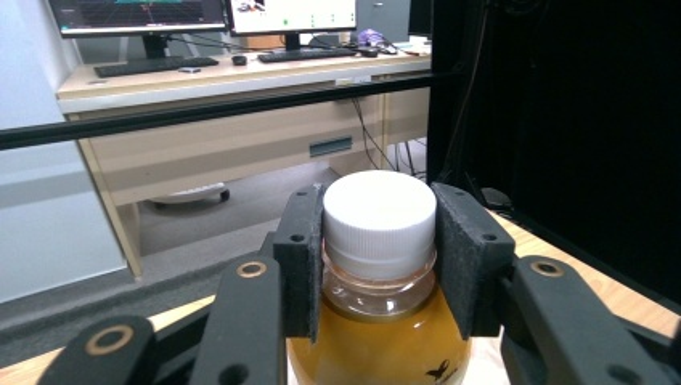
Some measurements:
How far apart are the point at column 150, row 238 and the point at column 582, row 108 in real space, point to point? A rough figure will do.
About 1.9 meters
Nearer to camera: the point at column 646, row 90, or the point at column 582, row 108?
The point at column 646, row 90
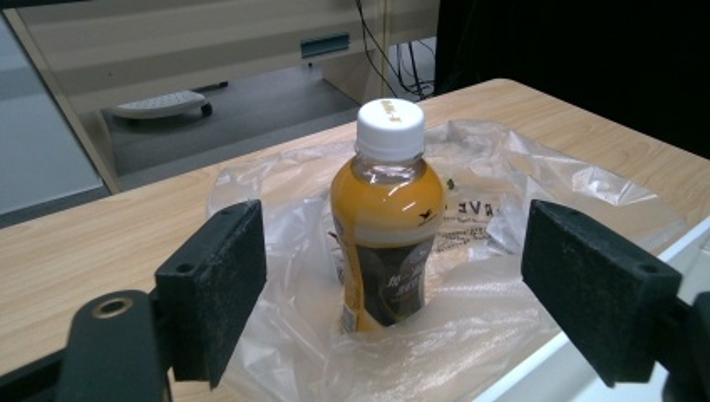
How far apart are the point at column 109, row 156 and the point at column 412, row 96 in real space, point to point? A rough figure will do.
About 1.4 meters
Nearer to camera: the point at column 173, row 288, or the point at column 412, row 96?
The point at column 173, row 288
